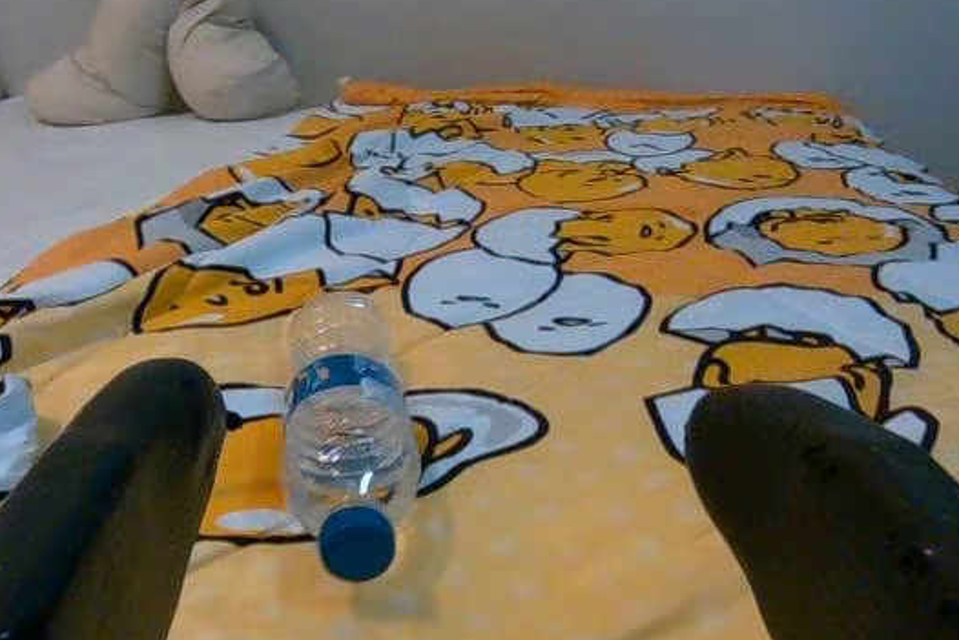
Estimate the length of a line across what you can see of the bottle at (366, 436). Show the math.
Real span ≈ 5.7 cm
Opposite edges: (285, 436), (414, 436)
Span in pixels = 414 - 285 = 129 px
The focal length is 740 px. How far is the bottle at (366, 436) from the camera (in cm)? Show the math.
Depth = focal length * real span / span in pixels = 740 * 5.7 / 129 = 32.7 cm
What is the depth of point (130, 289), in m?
0.527
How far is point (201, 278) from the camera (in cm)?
56.3
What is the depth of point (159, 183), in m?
0.883
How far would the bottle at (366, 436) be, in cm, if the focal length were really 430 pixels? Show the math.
Depth = focal length * real span / span in pixels = 430 * 5.7 / 129 = 19.0 cm
